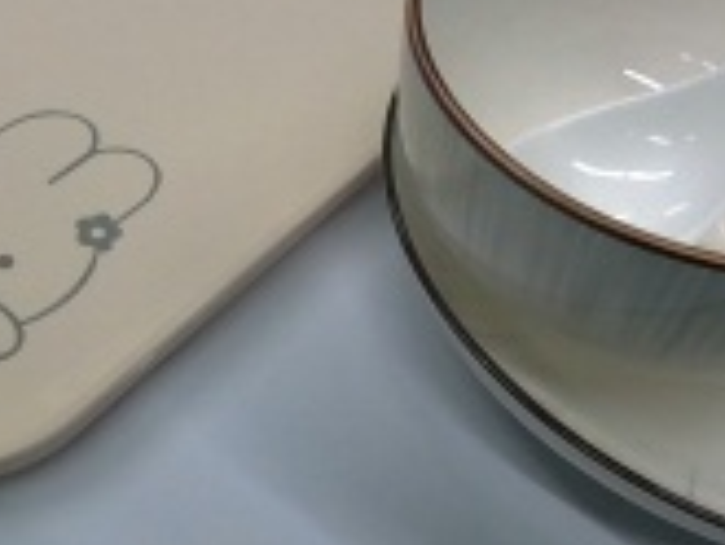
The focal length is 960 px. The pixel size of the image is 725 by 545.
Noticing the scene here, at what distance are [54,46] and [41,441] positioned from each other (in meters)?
0.136

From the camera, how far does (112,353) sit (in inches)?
8.05

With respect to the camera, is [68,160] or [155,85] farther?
[155,85]

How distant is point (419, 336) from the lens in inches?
8.73

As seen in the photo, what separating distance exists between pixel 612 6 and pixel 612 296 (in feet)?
0.311

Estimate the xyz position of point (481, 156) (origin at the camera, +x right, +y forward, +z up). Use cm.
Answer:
(1.8, 15.9, 1.8)

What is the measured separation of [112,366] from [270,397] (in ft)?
0.114

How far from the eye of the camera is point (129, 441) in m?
0.193

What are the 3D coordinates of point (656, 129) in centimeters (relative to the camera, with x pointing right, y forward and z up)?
(6.0, 21.5, 2.9)

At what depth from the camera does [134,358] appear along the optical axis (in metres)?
0.200

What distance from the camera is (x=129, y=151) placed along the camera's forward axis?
24.7 centimetres

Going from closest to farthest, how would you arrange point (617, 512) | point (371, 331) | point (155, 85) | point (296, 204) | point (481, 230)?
point (481, 230), point (617, 512), point (371, 331), point (296, 204), point (155, 85)

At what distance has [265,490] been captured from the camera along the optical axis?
19.0 cm

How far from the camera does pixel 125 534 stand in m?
0.180

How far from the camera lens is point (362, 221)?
244mm

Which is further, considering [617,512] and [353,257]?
[353,257]

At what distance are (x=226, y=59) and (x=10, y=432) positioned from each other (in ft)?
0.439

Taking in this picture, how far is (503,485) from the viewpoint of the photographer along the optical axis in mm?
199

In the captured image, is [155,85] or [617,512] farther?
[155,85]

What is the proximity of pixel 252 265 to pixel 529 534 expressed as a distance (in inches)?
3.33

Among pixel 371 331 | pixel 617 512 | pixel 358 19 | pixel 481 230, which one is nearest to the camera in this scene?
pixel 481 230

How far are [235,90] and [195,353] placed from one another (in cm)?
9.0

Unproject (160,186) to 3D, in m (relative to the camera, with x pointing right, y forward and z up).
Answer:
(-0.052, 0.240, 0.022)
